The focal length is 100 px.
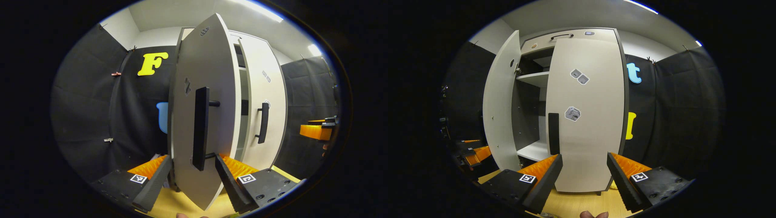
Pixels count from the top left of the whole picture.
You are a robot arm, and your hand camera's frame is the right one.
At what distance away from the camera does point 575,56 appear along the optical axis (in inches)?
10.54

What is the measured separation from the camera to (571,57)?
0.874 ft

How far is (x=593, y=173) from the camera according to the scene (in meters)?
0.29

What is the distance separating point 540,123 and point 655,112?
1.18 metres

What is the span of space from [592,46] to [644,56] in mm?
1291

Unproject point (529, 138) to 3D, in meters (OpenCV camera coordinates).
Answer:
(-0.340, 0.203, 0.538)

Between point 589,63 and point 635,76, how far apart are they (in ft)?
2.94

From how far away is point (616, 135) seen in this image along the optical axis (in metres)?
0.29

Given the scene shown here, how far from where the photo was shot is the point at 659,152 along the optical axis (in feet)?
2.29

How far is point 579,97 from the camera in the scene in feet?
0.88

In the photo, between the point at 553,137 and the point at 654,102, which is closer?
the point at 553,137

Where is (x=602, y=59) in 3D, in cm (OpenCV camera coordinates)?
(6.8, -19.9, 27.8)

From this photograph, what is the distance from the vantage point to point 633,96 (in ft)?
3.03

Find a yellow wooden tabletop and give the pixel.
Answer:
(575, 201)

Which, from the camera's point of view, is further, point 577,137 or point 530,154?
point 530,154

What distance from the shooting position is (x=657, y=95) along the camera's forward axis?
0.87m

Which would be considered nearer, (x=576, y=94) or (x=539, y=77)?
(x=576, y=94)

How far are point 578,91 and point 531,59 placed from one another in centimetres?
46.5
